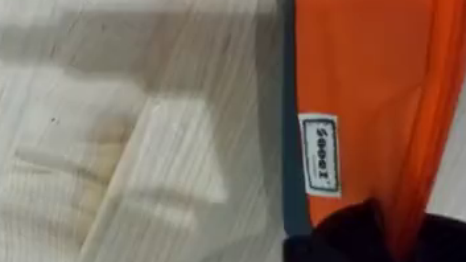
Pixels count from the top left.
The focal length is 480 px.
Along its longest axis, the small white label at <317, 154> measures 3.5 centimeters.
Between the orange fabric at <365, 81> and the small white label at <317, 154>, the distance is 3.6 centimeters.
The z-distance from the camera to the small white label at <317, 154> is 20.6 centimeters.
